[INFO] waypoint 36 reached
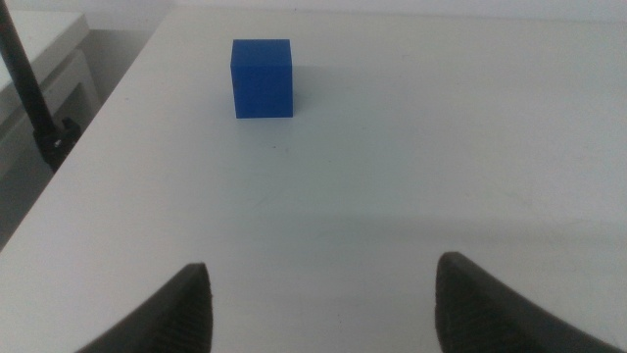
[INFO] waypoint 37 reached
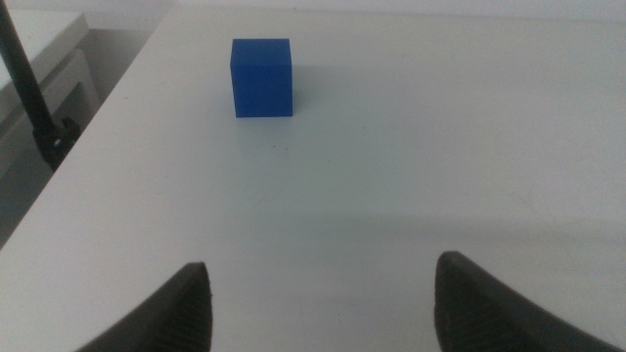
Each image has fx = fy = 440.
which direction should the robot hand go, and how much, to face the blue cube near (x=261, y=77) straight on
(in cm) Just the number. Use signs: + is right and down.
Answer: (-4.6, -1.0)
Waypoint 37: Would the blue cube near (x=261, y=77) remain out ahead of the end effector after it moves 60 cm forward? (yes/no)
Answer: no
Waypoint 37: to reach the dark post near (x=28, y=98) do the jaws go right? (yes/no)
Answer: no
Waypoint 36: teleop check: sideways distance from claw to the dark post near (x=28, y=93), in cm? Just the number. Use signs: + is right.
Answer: -27.9
